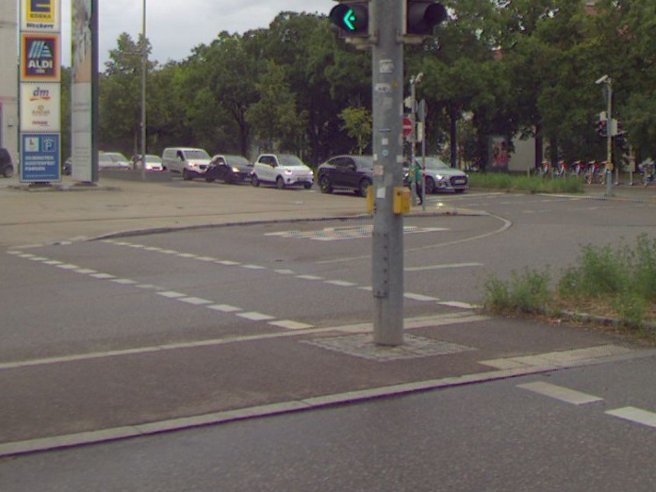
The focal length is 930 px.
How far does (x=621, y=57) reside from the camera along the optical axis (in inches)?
2463

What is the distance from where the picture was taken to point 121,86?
48.4m

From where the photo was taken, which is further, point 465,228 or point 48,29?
point 48,29

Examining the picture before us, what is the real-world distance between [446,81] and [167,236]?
40858 millimetres

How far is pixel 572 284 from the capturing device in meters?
9.28

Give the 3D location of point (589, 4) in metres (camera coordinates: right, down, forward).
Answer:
(18.94, -16.93, 67.82)

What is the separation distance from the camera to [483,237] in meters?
17.3

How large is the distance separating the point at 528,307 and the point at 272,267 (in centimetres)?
485

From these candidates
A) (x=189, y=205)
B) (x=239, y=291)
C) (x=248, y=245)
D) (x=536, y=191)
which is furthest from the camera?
(x=536, y=191)

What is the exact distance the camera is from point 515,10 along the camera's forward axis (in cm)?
6993

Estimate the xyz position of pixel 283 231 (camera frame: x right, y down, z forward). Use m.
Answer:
(-0.93, -0.29, 18.83)

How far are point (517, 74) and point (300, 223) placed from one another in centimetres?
4396

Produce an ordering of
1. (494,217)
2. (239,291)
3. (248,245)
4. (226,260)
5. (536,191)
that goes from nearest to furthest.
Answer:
(239,291)
(226,260)
(248,245)
(494,217)
(536,191)

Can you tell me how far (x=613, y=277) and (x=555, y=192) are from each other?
2498 cm

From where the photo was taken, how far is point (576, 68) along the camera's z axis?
56.3m

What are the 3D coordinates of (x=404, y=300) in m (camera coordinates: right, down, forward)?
(0.79, 0.54, 10.06)

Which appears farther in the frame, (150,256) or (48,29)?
(48,29)

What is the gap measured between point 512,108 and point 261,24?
792 inches

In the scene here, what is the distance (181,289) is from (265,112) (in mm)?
46966

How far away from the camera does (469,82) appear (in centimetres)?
5622

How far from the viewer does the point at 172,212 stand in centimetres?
2291

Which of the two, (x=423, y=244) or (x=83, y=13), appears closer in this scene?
(x=423, y=244)

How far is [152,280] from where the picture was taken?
11745 millimetres
